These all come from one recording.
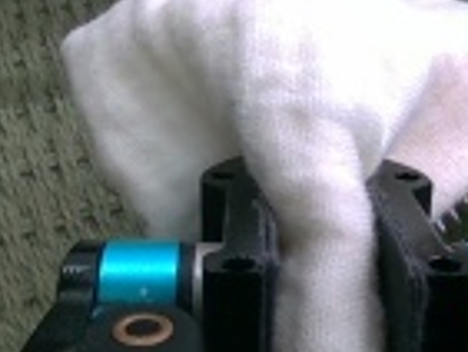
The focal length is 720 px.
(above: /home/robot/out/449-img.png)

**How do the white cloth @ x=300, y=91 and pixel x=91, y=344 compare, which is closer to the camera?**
Pixel x=91, y=344.

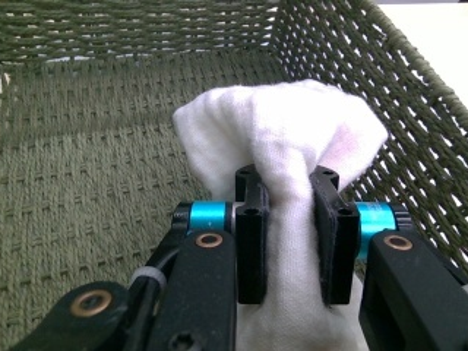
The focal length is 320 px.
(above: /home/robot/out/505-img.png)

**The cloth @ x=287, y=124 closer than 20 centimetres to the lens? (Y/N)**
Y.

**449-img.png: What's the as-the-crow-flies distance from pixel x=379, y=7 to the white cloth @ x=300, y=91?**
approx 2.9 centimetres

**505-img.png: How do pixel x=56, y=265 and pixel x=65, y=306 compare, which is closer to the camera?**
Pixel x=65, y=306, it seems.

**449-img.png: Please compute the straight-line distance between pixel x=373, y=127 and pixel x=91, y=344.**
I get 5.8 centimetres.

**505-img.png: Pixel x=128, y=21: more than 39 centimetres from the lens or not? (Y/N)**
N.

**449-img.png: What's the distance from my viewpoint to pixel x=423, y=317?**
Roughly 7.9 centimetres.

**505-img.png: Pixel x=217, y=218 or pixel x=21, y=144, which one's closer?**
Pixel x=217, y=218 is nearer the lens.

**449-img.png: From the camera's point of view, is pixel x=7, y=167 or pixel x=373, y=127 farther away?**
Pixel x=7, y=167 is more distant.

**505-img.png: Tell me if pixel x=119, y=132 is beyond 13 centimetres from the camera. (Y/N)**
Y.

